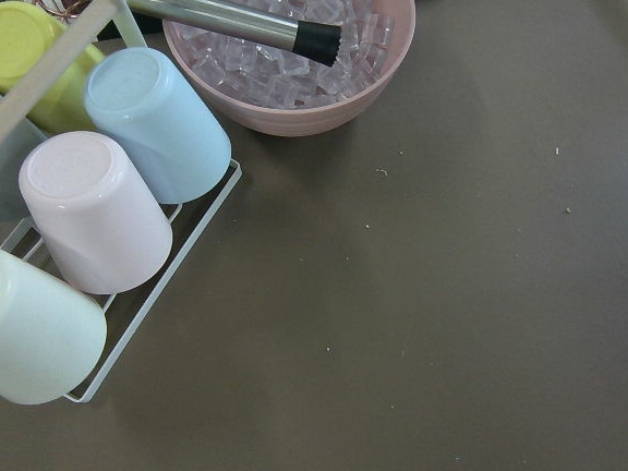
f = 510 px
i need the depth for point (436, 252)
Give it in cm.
I'd estimate 42.8 centimetres.
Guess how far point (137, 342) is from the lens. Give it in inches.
I'd say 15.7 inches.
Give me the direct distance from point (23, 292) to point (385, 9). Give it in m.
Roughly 0.348 metres in a straight line.
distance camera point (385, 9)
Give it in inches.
About 16.9 inches from the camera.
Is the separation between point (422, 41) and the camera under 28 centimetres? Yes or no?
no
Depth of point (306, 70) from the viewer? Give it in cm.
That's 42.6 centimetres.
